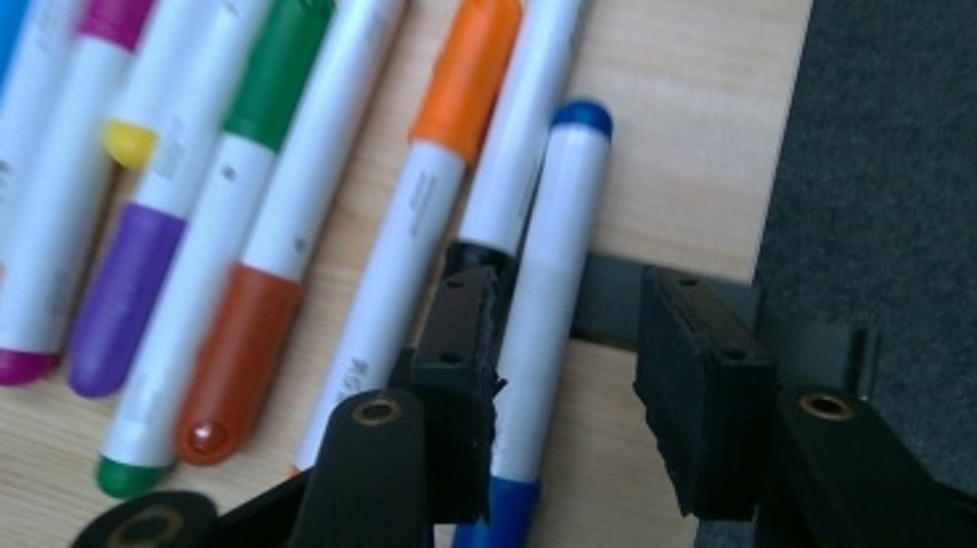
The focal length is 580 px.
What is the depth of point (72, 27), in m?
0.151
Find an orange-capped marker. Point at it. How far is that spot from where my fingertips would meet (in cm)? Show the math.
Where the fingertips would meet: pixel (563, 306), depth ≈ 11.2 cm
Orange-capped marker: pixel (446, 133), depth ≈ 13.7 cm
Forward = object depth - fingertip depth = 13.7 - 11.2 = 2.5 cm
Right of the fingertips ≈ -2.6 cm
Down from the fingertips ≈ -4.0 cm
Straight-line distance = sqrt(forward^2 + right^2 + down^2) = sqrt(2.5^2 + (-2.6)^2 + (-4.0)^2) = 5.4 cm
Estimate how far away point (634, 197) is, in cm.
14.8
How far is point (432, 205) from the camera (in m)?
0.136
